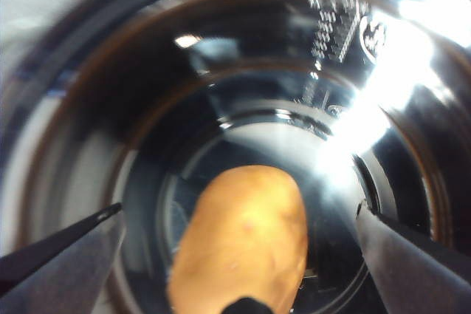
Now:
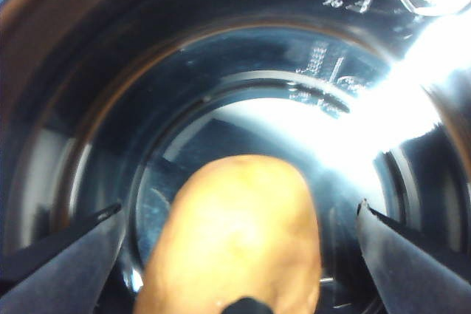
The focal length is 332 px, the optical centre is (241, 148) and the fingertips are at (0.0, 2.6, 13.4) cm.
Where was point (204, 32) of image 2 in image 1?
[225, 70]
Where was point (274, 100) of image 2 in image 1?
[275, 124]
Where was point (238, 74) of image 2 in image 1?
[248, 104]
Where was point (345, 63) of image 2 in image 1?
[332, 98]
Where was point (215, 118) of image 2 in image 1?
[227, 139]
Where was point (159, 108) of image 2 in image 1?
[185, 129]
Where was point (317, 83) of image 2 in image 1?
[310, 111]
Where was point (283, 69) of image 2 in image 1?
[283, 100]
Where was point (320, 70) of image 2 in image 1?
[312, 101]
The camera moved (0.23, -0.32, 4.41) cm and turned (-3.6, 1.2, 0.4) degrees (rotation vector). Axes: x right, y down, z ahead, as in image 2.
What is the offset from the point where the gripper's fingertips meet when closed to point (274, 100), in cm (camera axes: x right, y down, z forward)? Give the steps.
Same point in image 1: (275, 124)
Lens distortion: small
Corrected for the turn = (275, 124) rotated by (3.6, -1.2, -0.4) degrees = (268, 103)
Parallax in x = 268 − 274 = -6 px, too small to triangulate
Estimated depth ≈ 18.3 cm
Right of the camera = (x − centre x) × depth ÷ focal length = (274 − 241) × 18.3 ÷ 332 = 1.8 cm
Down from the camera = (y − centre y) × depth ÷ focal length = (100 − 148) × 18.3 ÷ 332 = -2.6 cm
Offset = (right, down, depth) − fingertips = (1.8, -2.6, 18.3) − (0.0, 2.6, 13.4) = (1.8, -5.2, 4.9) cm
Between the fingers? no
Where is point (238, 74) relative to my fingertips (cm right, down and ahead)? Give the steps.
Same point in image 1: (248, 104)
Lens distortion: small, but there's too little parallax to triangulate reliably
Estimated depth ≈ 17.4 cm
Right of the camera = (x − centre x) × depth ÷ focal length = (238 − 241) × 17.4 ÷ 332 = -0.2 cm
Down from the camera = (y − centre y) × depth ÷ focal length = (74 − 148) × 17.4 ÷ 332 = -3.9 cm
Offset = (right, down, depth) − fingertips = (-0.2, -3.9, 17.4) − (0.0, 2.6, 13.4) = (-0.2, -6.5, 4.0) cm
Between the fingers? no
